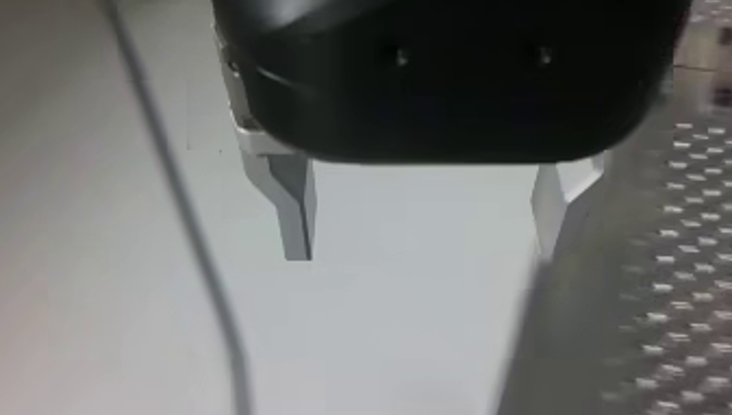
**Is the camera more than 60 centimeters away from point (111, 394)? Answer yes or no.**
no

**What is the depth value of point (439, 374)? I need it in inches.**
12.5 inches

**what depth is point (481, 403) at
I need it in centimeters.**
30.3 centimeters

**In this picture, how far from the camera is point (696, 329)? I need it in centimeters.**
32.2 centimeters

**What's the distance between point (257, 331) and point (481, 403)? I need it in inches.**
4.8 inches

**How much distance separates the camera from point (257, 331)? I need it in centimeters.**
34.6 centimeters

